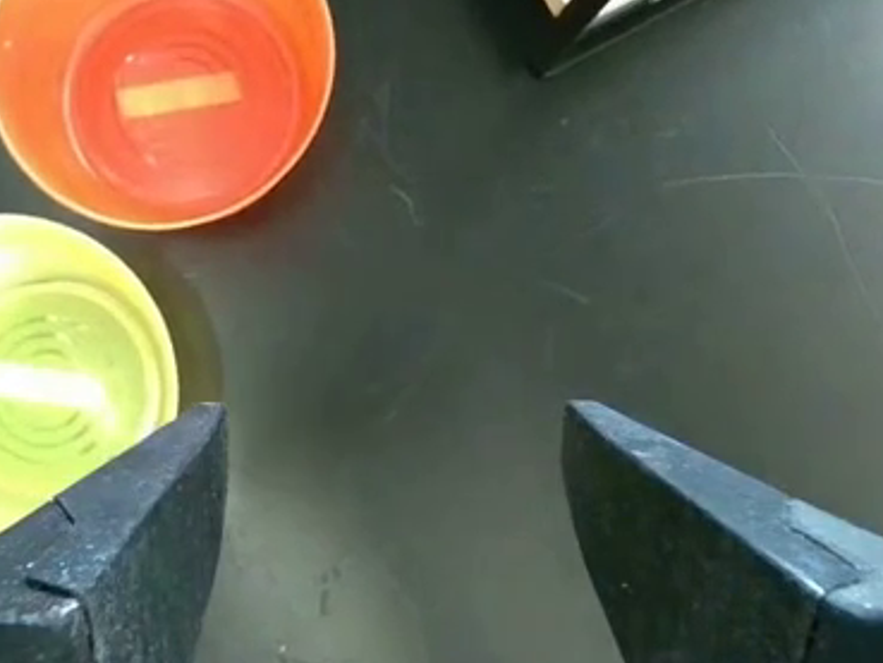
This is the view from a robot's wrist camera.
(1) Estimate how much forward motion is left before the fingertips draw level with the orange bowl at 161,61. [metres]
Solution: ~0.221 metres
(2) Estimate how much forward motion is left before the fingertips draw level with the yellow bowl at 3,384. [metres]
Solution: ~0.169 metres
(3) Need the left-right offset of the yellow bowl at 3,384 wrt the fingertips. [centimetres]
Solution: 13.7 centimetres to the left
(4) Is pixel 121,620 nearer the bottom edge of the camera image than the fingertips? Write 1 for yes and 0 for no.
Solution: 1
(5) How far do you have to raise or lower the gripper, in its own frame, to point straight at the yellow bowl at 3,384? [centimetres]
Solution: 7.2 centimetres down
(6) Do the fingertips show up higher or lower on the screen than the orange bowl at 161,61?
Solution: lower
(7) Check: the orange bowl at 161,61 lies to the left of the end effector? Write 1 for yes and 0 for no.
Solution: 1
